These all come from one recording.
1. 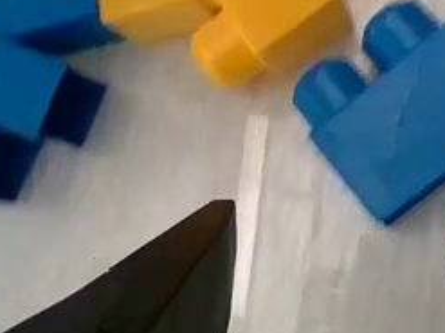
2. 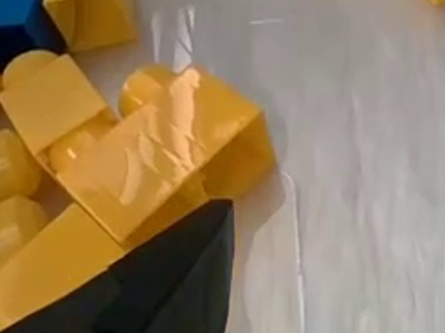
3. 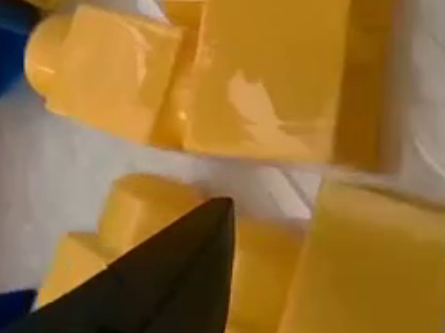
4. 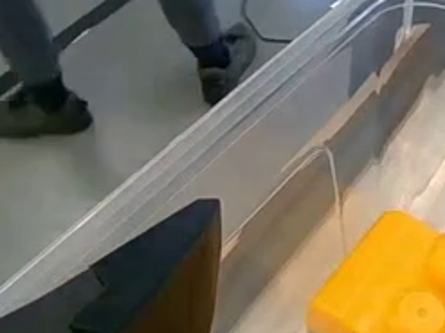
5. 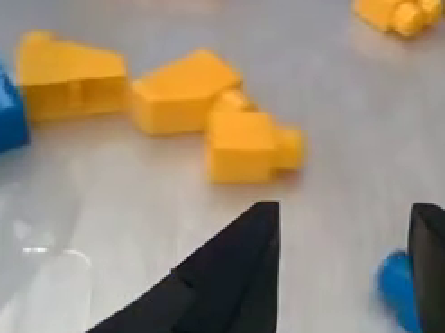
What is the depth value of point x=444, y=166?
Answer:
38.7 cm
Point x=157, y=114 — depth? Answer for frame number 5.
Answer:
35.9 cm
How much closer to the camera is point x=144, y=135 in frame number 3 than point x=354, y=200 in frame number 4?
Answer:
18.6 cm
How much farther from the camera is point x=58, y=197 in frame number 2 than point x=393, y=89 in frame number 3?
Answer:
8.0 cm
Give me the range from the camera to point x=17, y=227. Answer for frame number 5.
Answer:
32.0 cm
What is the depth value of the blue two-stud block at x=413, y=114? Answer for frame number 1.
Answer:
18.6 cm
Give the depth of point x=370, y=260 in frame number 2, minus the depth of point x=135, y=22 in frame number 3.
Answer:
4.3 cm
